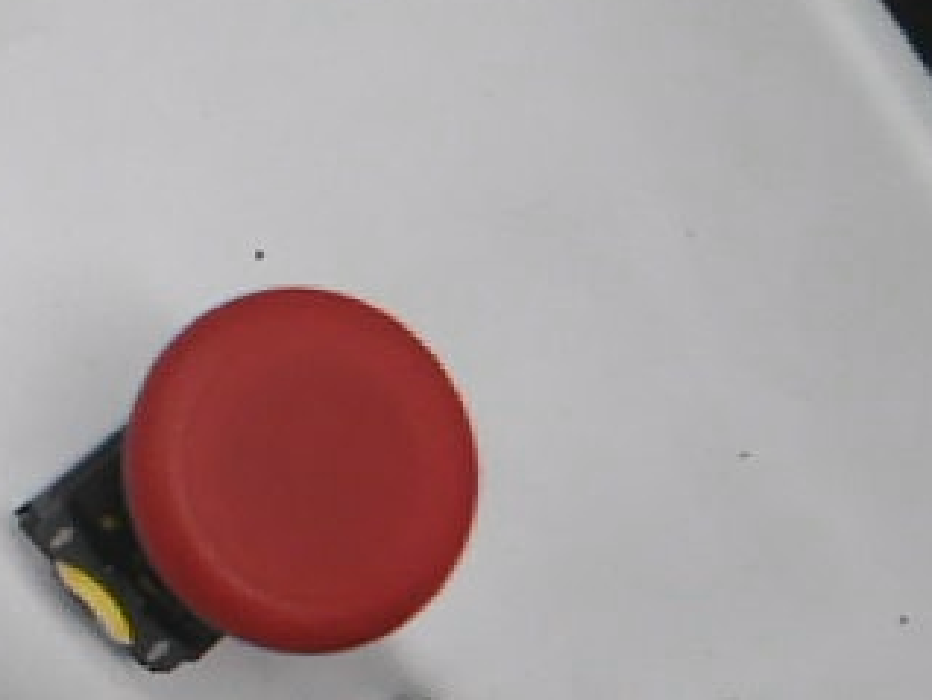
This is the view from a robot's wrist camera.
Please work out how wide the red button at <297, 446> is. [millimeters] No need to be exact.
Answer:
Approximately 38 mm.
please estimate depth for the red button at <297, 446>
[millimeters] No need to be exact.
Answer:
About 149 mm from the camera.
